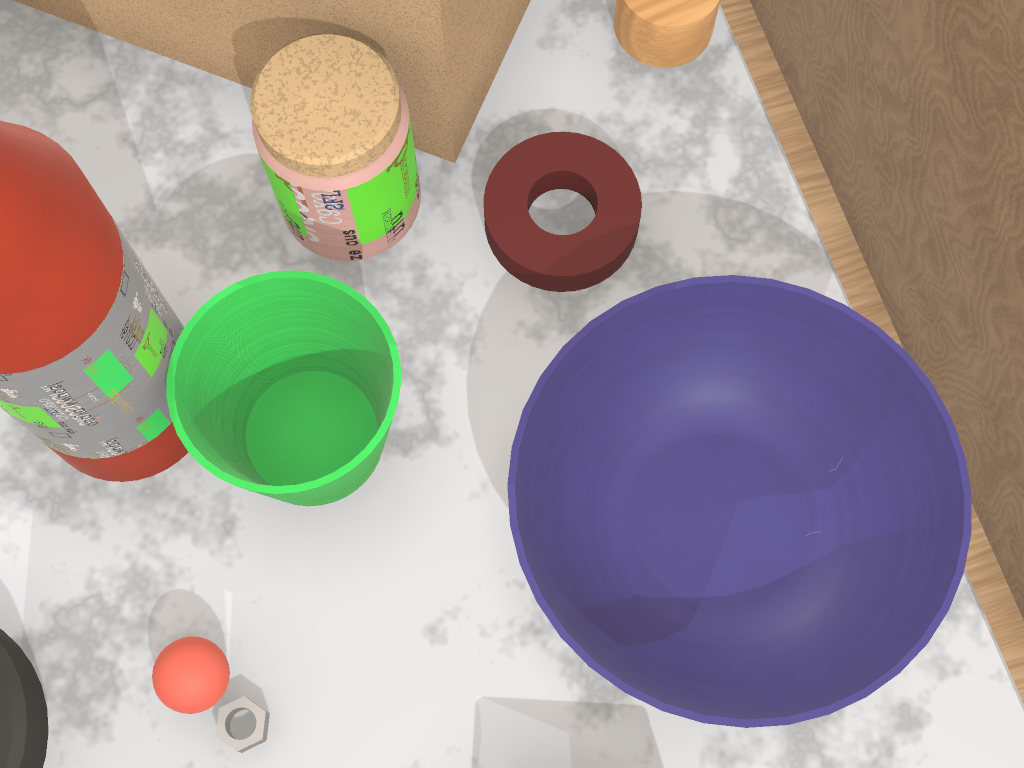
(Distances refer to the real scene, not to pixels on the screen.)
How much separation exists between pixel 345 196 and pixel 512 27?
15.0cm

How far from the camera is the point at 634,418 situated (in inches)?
24.18

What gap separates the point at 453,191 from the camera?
0.661m

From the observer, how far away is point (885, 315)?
1510mm

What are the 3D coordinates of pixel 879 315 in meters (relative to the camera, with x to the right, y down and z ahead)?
(0.393, -0.073, 1.510)

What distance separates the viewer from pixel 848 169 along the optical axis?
1.494 meters

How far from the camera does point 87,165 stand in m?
0.666

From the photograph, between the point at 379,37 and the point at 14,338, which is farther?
the point at 379,37

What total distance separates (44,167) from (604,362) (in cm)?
24.9

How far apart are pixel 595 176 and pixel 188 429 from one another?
0.219m

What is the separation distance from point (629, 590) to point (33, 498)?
0.262 m

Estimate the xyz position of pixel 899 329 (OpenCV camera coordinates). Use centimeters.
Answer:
(41.0, -5.8, 149.3)

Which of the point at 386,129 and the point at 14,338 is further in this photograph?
the point at 386,129

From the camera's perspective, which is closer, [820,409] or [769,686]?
[769,686]

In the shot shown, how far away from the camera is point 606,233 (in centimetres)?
63.3

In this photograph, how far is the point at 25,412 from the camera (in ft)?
1.708

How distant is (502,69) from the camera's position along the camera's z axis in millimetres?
680
